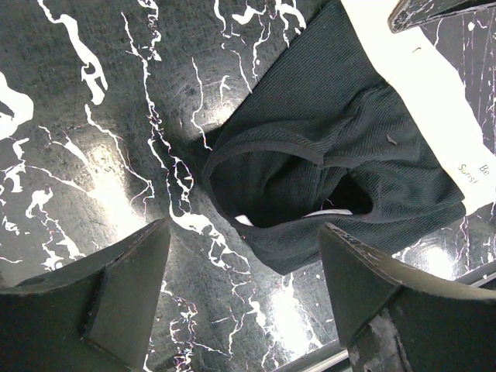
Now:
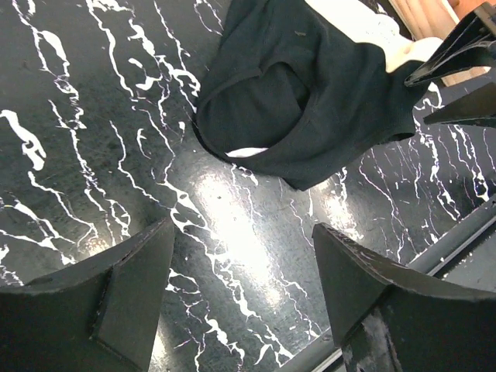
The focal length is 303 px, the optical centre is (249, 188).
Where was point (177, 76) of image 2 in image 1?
[283, 13]
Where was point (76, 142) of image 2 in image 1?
[146, 77]
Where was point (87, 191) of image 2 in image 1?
[150, 141]
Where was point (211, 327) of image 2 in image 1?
[252, 308]
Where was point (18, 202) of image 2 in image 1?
[68, 140]
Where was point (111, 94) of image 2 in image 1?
[200, 20]
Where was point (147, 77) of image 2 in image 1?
[248, 7]
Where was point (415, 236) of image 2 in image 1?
[472, 252]
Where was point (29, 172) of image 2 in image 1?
[86, 105]
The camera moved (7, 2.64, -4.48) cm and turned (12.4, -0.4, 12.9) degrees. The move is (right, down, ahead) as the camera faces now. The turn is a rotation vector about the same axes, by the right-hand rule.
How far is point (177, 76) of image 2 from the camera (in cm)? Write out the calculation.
In image 1: (283, 13)
Lens distortion: small
Corrected for the turn = (283, 13) rotated by (-12.4, 0.4, -12.9) degrees = (253, 88)
Disparity in x = 253 - 177 = 76 px
Pixels from centre = 253 - 249 = 4 px
Depth = (focal length * move right - pixels from centre * move ahead) / disparity = (303 * 7 - 4 * (-4.48)) / 76 = (2121 - (-17.92)) / 76 = 2138.92 / 76 = 28.1 cm
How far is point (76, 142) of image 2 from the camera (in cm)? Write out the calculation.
In image 1: (146, 77)
Lens distortion: small
Corrected for the turn = (146, 77) rotated by (-12.4, 0.4, -12.9) degrees = (139, 170)
Disparity in x = 139 - 76 = 63 px
Pixels from centre = 139 - 249 = -110 px
Depth = (focal length * move right - pixels from centre * move ahead) / disparity = (303 * 7 - (-110) * (-4.48)) / 63 = (2121 - 492.8) / 63 = 1628.2 / 63 = 25.8 cm
